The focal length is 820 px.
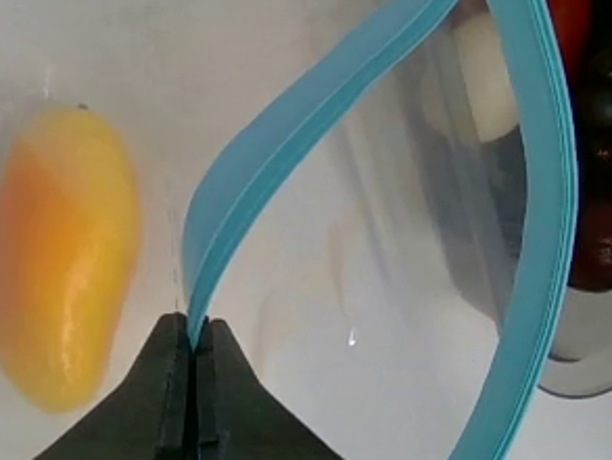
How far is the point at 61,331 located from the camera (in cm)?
28.9

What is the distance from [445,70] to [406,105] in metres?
0.082

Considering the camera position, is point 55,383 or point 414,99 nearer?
point 55,383

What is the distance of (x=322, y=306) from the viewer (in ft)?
1.340

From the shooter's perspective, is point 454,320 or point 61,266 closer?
point 61,266

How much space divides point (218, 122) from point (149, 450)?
0.294 m

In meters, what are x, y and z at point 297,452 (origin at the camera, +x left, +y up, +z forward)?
(0.001, -0.023, 0.086)

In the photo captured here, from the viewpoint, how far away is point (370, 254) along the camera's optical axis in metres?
0.415

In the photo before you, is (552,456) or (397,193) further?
(552,456)

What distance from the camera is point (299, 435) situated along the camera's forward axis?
3.61 inches

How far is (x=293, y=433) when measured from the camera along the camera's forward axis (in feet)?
0.302

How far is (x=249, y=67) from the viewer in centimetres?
37.2

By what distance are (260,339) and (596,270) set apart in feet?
0.531

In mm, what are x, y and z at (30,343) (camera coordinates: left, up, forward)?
(102, -42, 293)

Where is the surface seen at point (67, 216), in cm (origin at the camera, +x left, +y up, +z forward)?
(8.9, 0.5, 29.6)

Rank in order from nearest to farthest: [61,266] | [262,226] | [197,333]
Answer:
1. [197,333]
2. [61,266]
3. [262,226]

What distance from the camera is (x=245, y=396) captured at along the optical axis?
103mm

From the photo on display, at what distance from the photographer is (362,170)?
1.343 feet

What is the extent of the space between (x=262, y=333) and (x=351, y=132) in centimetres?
10.8

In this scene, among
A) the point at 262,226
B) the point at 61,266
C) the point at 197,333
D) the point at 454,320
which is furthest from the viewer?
the point at 454,320

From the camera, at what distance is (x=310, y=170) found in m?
0.399

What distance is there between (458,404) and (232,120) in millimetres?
196

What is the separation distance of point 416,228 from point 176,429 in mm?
336
